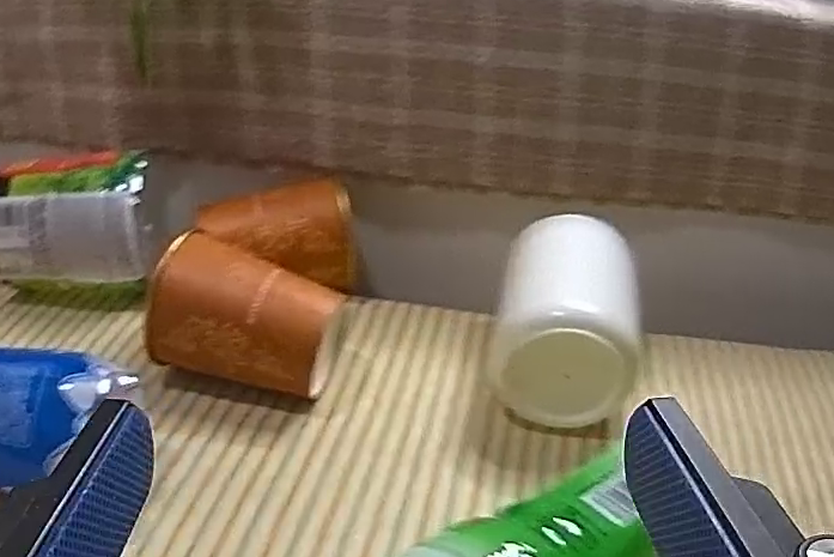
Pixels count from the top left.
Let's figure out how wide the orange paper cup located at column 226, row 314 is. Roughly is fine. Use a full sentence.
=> Edge to edge, the orange paper cup located at column 226, row 314 spans 59 millimetres.
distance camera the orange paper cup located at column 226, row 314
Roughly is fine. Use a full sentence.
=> In camera coordinates, the orange paper cup located at column 226, row 314 has a depth of 325 millimetres.
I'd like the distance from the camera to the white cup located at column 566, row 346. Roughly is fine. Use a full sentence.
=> From the lens, the white cup located at column 566, row 346 is about 309 millimetres away.
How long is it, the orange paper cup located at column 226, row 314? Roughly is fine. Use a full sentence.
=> Taking its longest dimension, the orange paper cup located at column 226, row 314 measures about 89 millimetres.
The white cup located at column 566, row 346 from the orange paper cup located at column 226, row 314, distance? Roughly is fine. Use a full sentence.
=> The straight-line distance between the white cup located at column 566, row 346 and the orange paper cup located at column 226, row 314 is 151 millimetres.
